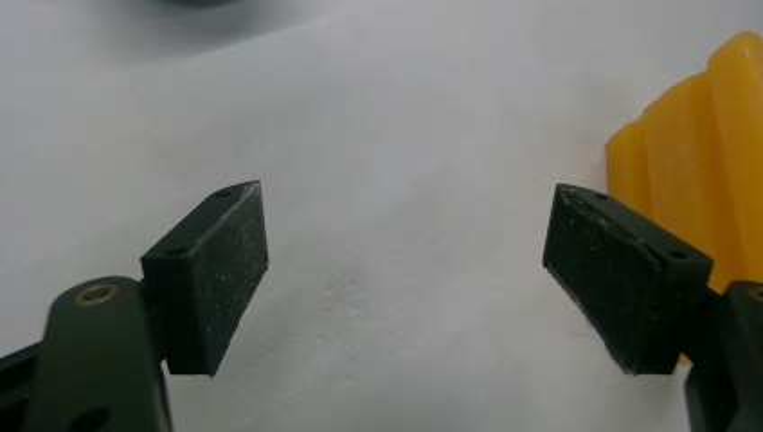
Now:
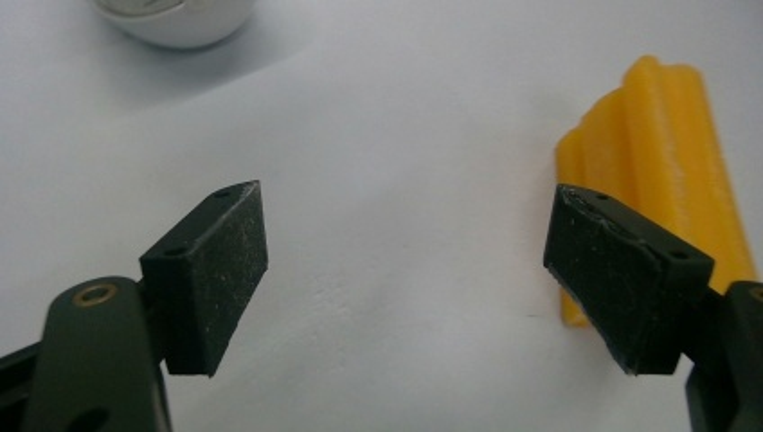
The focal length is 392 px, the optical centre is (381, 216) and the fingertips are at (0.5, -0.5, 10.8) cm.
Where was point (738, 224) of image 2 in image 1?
out of view
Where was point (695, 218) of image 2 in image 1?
out of view
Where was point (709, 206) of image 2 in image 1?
out of view
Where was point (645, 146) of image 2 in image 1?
[742, 139]
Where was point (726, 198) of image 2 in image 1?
out of view
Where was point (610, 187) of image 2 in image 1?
[686, 188]
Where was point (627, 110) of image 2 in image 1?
[714, 97]
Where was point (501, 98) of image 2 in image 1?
[546, 84]
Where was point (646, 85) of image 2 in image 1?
[746, 66]
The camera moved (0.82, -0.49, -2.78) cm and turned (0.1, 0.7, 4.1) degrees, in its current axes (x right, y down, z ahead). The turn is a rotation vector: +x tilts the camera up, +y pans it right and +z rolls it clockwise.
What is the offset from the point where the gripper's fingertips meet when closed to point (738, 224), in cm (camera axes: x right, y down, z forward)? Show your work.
Same point in image 1: out of view, so can't triangulate
Depth by eye ≈ 13.8 cm
Right of the camera = (x - centre x) · depth / focal length = (738 - 381) · 13.8 / 392 = 12.6 cm
Down from the camera = (y - centre y) · depth / focal length = (224 - 216) · 13.8 / 392 = 0.3 cm
Offset = (right, down, depth) - fingertips = (12.6, 0.3, 13.8) - (0.5, -0.5, 10.8) = (12.1, 0.8, 3.0) cm
Between the fingers? no
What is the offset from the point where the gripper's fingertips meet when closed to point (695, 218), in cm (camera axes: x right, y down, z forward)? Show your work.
Same point in image 1: out of view, so can't triangulate
Depth by eye ≈ 13.6 cm
Right of the camera = (x - centre x) · depth / focal length = (695 - 381) · 13.6 / 392 = 10.9 cm
Down from the camera = (y - centre y) · depth / focal length = (218 - 216) · 13.6 / 392 = 0.1 cm
Offset = (right, down, depth) - fingertips = (10.9, 0.1, 13.6) - (0.5, -0.5, 10.8) = (10.4, 0.6, 2.8) cm
Between the fingers? no
